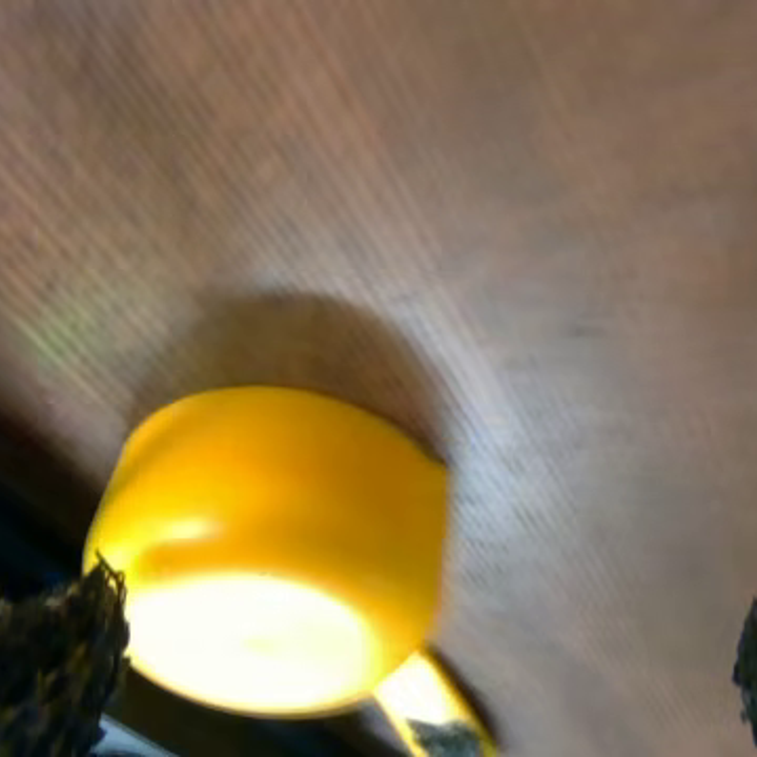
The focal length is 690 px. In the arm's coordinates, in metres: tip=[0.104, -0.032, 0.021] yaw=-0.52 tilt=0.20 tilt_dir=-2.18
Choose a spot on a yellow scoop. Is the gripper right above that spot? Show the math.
Yellow scoop: at (270, 524)
Spot straight below the gripper: (441, 436)
Error right in the picture ≈ -0.027 m
Error up in the picture ≈ 0.002 m
Picture right, in the arm's axes = (cos(yaw), sin(yaw)) = (cos(-0.52), sin(-0.52)) = (0.868, -0.497)
Picture up, in the arm's axes = (-sin(yaw), cos(yaw)) = (0.497, 0.868)
Move = error right × picture right + error up × picture up = -0.027 × (0.868, -0.497) + 0.002 × (0.497, 0.868) = (-0.022, 0.015) m
New position = tip + move = (0.104, -0.032) + (-0.022, 0.015) = (0.082, -0.017) m
Length of the move = √((-0.022)² + 0.015²) = 0.027 m
Lined up (within 0.02 m)? 0.027 ≥ 0.02, so no
